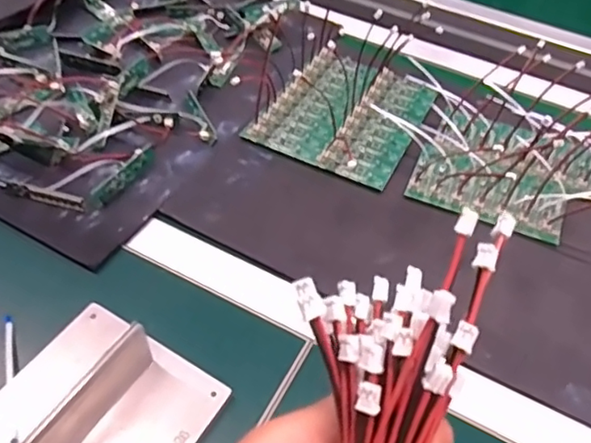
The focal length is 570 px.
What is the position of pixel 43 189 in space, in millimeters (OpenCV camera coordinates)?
(-233, -30, 535)

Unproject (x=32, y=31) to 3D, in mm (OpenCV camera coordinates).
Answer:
(-312, -225, 680)

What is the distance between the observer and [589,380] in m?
0.450

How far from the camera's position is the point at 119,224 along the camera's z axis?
529 mm

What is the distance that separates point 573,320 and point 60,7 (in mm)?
669

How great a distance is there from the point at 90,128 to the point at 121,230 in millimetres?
136

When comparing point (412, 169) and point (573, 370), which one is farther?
point (412, 169)

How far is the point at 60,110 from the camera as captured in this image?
1.911 feet

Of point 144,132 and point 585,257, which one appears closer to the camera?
point 585,257

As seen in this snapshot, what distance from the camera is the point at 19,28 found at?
0.675 m

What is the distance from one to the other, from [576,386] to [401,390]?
1.195ft

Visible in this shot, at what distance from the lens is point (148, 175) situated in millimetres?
568

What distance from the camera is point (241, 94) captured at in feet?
2.130

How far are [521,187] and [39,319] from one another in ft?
1.520

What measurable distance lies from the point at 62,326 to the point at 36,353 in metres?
0.026

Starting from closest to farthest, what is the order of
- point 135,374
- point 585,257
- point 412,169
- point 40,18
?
1. point 135,374
2. point 585,257
3. point 412,169
4. point 40,18

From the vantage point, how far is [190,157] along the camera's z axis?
1.927 ft

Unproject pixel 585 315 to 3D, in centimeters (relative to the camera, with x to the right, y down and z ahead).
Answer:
(25.2, 8.1, 49.2)

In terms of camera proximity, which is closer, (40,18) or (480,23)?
(480,23)

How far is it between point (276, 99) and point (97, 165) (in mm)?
203

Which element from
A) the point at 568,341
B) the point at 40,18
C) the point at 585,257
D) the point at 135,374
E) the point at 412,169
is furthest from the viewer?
the point at 40,18

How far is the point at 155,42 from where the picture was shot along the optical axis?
67.9cm

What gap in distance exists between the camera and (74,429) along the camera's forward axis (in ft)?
1.269
